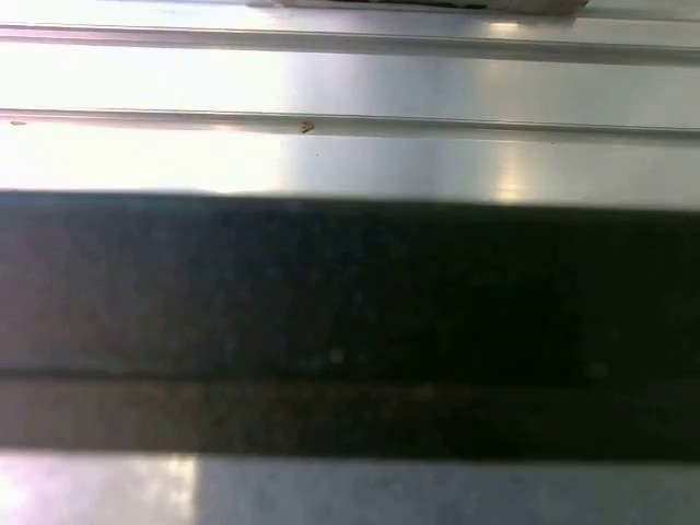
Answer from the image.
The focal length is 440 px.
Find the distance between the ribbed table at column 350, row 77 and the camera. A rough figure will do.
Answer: That's 0.20 meters.
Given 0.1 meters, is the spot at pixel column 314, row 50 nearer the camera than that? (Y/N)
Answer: N
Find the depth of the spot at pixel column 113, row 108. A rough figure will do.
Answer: Its depth is about 0.20 meters.
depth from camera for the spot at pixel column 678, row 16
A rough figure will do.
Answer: 0.21 meters, roughly.
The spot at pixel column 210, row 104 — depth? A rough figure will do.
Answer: Depth: 0.20 meters.
